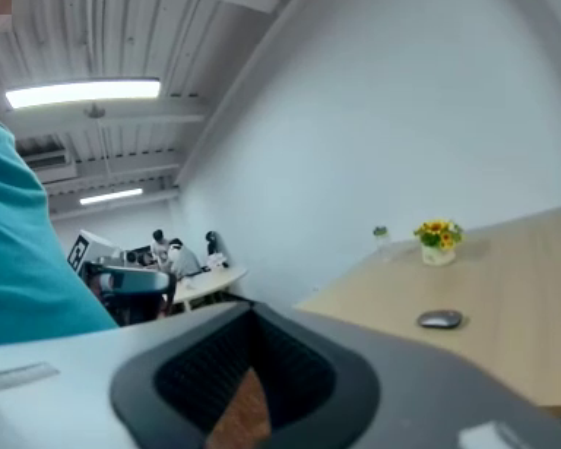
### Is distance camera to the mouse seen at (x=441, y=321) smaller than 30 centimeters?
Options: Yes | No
No

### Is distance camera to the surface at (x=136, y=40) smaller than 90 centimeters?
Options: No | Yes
No

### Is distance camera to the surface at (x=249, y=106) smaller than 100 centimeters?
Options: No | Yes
No

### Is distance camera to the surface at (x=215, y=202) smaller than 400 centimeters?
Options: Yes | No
Yes

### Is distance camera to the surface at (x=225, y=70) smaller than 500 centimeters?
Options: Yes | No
Yes

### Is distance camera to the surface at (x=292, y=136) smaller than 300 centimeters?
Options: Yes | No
Yes

